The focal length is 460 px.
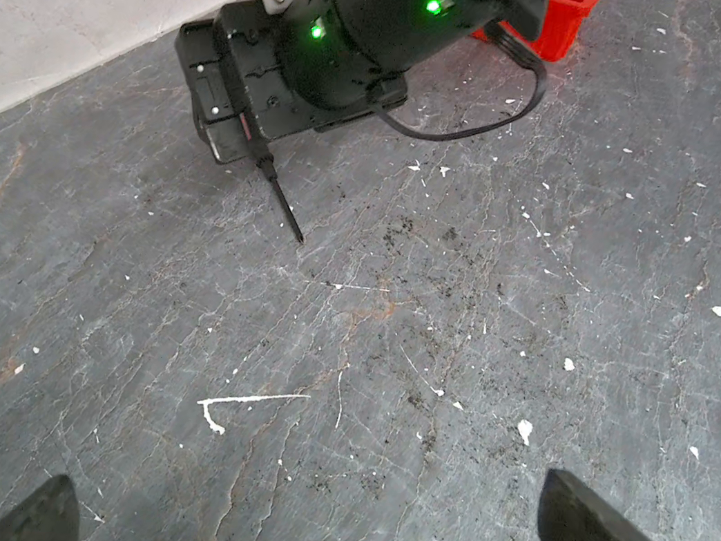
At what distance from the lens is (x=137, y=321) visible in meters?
0.313

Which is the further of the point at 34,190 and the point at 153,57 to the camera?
the point at 153,57

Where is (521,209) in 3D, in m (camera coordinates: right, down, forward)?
(0.123, -0.046, 0.378)

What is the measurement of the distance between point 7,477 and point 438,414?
25.7cm

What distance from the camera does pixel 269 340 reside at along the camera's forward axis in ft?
1.020

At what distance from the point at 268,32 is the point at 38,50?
37.4 cm

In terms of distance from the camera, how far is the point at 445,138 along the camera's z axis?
0.419 metres

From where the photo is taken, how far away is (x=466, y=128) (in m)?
0.427

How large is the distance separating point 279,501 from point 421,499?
0.256ft

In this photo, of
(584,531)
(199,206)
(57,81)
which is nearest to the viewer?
(584,531)

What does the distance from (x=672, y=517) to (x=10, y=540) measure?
0.995 ft

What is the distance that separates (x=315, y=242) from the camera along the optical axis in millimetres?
354

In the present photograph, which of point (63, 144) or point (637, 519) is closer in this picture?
point (637, 519)

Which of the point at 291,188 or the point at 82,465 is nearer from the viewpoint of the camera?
the point at 82,465

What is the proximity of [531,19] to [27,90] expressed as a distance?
19.86 inches

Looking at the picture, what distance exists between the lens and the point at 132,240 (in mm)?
349

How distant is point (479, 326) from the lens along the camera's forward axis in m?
0.323

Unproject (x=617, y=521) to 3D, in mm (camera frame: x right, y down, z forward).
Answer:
(41, 38, 84)

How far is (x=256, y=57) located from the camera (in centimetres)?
23.3

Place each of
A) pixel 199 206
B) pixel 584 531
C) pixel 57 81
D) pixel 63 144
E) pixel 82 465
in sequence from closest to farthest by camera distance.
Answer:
1. pixel 584 531
2. pixel 82 465
3. pixel 199 206
4. pixel 63 144
5. pixel 57 81

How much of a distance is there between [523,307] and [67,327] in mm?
317

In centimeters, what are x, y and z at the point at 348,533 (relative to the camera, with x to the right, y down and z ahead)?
(-0.8, 12.9, 25.5)

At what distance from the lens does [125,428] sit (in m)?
0.276
